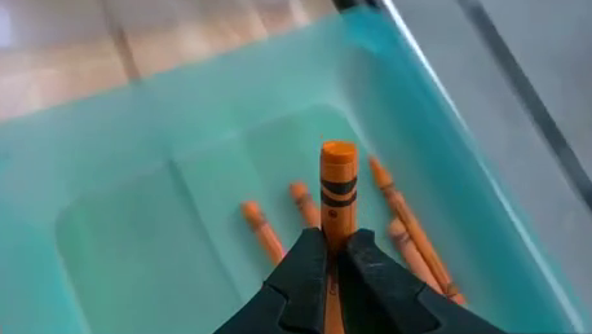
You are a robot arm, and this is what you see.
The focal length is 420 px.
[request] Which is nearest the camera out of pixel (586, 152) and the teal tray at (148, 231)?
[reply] the teal tray at (148, 231)
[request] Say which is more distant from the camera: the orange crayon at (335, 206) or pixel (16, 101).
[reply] pixel (16, 101)
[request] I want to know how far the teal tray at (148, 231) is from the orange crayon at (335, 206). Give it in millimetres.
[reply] 134 mm
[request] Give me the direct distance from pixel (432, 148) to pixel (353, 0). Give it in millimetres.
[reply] 113 mm
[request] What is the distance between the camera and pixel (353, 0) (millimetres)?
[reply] 267 mm
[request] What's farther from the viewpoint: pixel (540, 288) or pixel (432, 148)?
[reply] pixel (432, 148)
